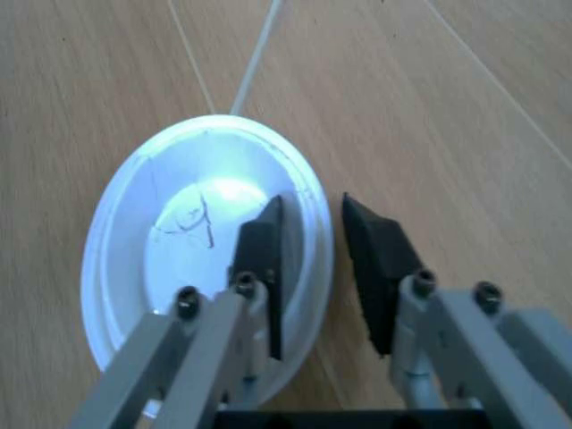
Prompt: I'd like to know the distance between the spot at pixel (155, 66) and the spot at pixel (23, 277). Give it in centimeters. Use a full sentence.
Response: The segment joining the spot at pixel (155, 66) and the spot at pixel (23, 277) has a length of 10.7 centimeters.

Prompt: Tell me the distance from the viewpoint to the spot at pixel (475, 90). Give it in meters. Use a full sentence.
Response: The z-distance from the camera to the spot at pixel (475, 90) is 0.164 meters.

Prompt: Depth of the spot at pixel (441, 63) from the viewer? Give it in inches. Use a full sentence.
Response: Along the camera's viewing axis, the spot at pixel (441, 63) is 6.7 inches out.

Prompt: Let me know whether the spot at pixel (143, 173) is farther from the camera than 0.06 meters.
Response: Yes

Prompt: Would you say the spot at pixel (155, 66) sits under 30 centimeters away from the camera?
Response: Yes

